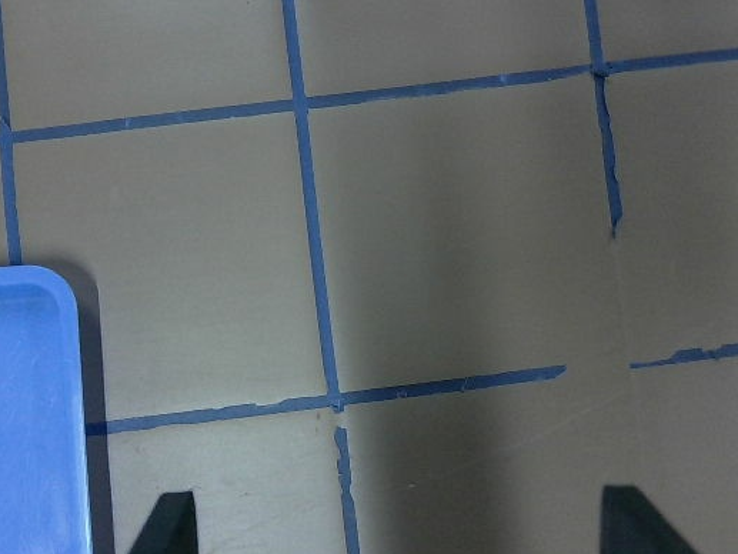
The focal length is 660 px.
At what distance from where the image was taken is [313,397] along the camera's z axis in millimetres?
527

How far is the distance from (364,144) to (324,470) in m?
0.263

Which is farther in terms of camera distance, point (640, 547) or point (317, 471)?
point (317, 471)

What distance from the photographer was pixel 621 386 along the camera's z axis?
539 millimetres

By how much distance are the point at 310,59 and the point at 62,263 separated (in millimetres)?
260

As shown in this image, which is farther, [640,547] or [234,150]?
[234,150]

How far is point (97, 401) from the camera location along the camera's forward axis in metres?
0.518

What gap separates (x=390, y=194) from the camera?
53.6cm

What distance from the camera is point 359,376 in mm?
530

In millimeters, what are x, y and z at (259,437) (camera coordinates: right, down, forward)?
(-87, 127, 524)

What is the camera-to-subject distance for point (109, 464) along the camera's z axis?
51.7 cm

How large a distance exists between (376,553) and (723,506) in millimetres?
278

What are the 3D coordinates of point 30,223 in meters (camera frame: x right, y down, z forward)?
(-0.272, -0.043, 0.521)

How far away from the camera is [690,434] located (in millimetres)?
541

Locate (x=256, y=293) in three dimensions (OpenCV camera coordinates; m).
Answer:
(-0.091, 0.013, 0.528)

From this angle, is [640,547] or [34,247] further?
[34,247]

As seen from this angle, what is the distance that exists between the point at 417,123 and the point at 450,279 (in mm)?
129

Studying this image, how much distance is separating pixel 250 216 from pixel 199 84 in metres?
0.116

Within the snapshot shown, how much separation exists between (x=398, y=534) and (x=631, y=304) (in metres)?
0.261

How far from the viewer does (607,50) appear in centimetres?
54.8

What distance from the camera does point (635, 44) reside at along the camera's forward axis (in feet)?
1.802
